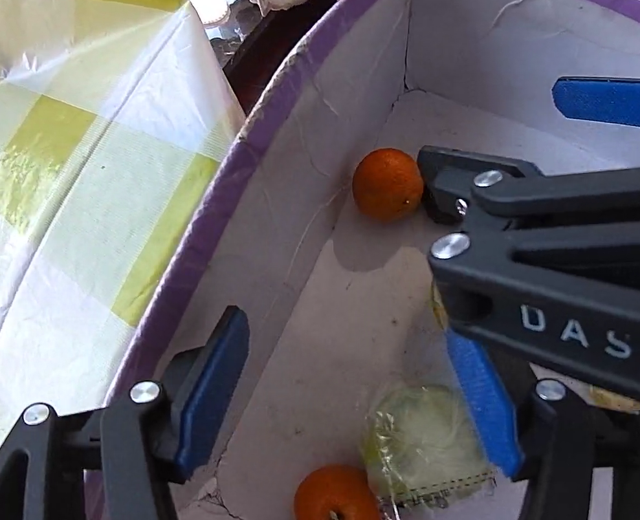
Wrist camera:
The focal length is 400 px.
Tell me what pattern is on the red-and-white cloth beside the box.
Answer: The cloth beside the box is green and white, not red and white, and it has a checked pattern.
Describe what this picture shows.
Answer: A black gripper with blue pads reaches into a pale box with purple edges that holds orange round fruits and a pale green item in clear plastic, beside a green-and-white checked cloth.
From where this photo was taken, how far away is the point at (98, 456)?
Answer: Its depth is about 0.070 metres.
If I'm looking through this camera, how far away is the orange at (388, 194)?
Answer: It's roughly 0.196 metres from the lens.
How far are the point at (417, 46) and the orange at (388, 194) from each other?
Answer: It's about 0.100 metres.
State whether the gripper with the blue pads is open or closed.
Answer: The gripper is open, with its jaws spread apart.
